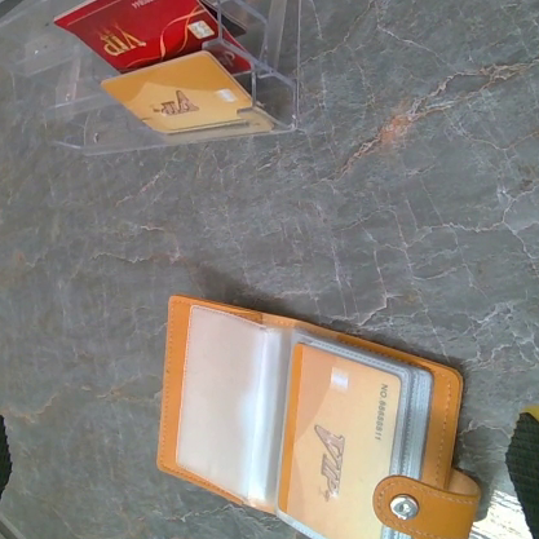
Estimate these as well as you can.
### From the camera's view, does the red card at <142, 20> sit to the right or to the left of the gold credit card at <347, 443>?
left

### which direction does the holder at <176, 450> need to be dragged to reach the gold credit card at <347, 443>, right or left?
right

### Moving forward 30 cm, would the gripper's fingertips go farther than the holder at <176, 450>?
yes

### Please state whether the holder at <176, 450> is down or up from the red card at <142, 20> in the image frame.
down

### Moving the red card at <142, 20> toward the gold credit card at <347, 443>: up or down, as seen in the picture?
down

